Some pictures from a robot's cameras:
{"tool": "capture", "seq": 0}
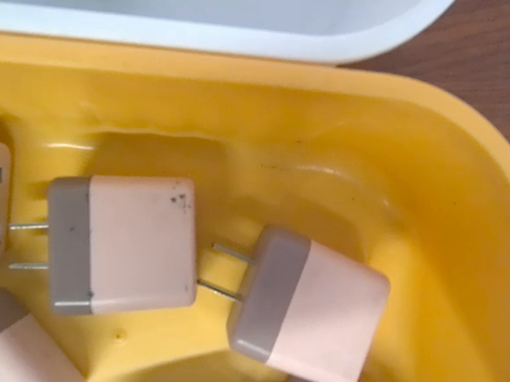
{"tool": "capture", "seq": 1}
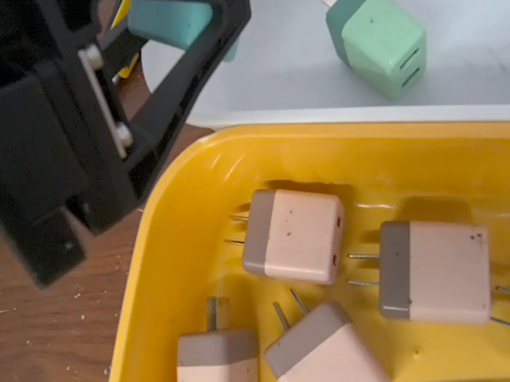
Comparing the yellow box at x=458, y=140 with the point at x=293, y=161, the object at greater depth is the point at x=293, y=161.
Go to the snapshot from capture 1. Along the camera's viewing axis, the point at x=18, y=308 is 0.31 meters out.
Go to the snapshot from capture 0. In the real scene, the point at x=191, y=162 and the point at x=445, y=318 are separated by 0.11 meters, point to point.
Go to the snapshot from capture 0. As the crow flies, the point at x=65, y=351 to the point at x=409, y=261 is 0.14 meters.
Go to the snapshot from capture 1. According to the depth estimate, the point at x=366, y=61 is 0.22 meters from the camera.
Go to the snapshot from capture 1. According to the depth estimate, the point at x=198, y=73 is 0.15 meters from the camera.
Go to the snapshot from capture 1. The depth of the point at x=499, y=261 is 0.20 meters.
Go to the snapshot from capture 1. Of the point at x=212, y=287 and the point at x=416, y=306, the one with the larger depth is the point at x=212, y=287.
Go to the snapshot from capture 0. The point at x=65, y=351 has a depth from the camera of 0.16 meters.
